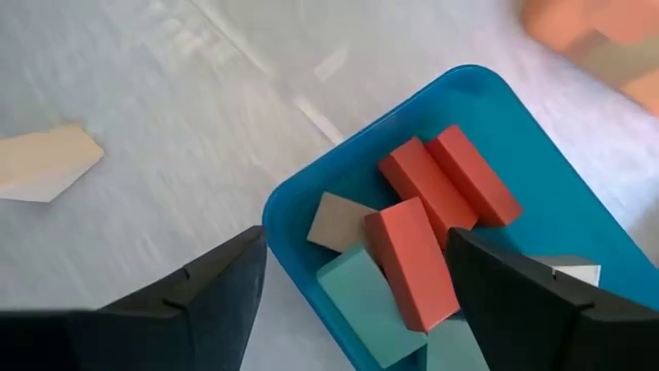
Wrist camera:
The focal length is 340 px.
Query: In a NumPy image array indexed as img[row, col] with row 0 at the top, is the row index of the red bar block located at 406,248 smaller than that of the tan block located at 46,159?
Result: no
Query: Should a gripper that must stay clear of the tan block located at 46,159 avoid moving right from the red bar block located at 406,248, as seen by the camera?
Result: no
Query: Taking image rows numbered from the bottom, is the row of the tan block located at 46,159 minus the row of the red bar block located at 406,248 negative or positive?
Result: positive
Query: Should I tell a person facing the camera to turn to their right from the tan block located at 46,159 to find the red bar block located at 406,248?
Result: no
